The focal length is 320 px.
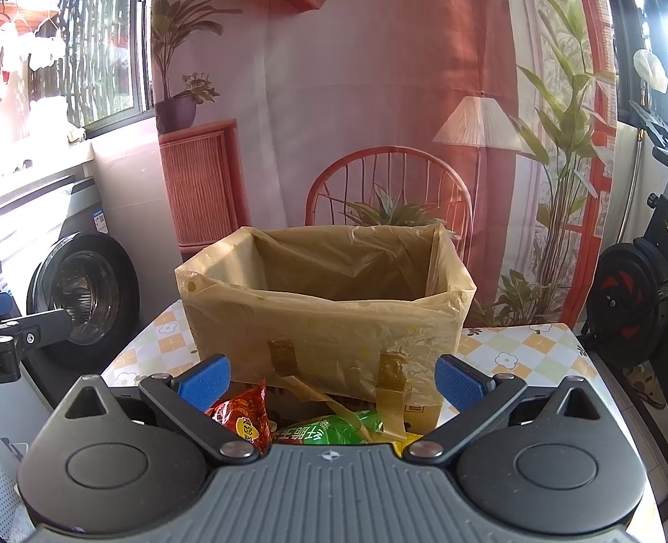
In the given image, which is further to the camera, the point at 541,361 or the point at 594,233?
the point at 594,233

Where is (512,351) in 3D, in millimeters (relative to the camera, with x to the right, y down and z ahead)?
(319, 141, 496)

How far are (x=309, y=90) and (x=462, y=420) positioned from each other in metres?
0.68

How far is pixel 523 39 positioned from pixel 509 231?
503mm

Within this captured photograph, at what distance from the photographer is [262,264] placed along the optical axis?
1.633ft

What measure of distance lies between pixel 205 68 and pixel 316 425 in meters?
0.70

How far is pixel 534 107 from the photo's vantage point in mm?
590

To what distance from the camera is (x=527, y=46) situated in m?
0.52

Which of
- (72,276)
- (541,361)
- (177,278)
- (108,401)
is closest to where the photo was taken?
(108,401)

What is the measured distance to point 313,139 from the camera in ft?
2.12

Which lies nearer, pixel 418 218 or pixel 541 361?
pixel 541 361

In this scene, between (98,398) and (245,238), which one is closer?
(98,398)

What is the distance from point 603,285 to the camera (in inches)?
37.14

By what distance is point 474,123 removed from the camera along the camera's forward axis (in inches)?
24.39

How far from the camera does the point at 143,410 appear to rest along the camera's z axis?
0.07 meters

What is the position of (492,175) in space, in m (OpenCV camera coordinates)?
(0.377, -0.230, 0.675)

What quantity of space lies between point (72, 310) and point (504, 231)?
1.51 meters

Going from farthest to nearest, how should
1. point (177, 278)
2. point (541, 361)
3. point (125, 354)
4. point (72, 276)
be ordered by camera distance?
point (72, 276) > point (125, 354) > point (541, 361) > point (177, 278)

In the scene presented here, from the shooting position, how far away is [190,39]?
52.2 centimetres

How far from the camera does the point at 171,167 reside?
2.148 ft

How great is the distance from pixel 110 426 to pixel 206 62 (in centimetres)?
73.6

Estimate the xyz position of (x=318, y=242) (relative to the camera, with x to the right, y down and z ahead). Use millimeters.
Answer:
(-22, -42, 466)

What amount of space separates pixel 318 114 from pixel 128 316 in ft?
3.21
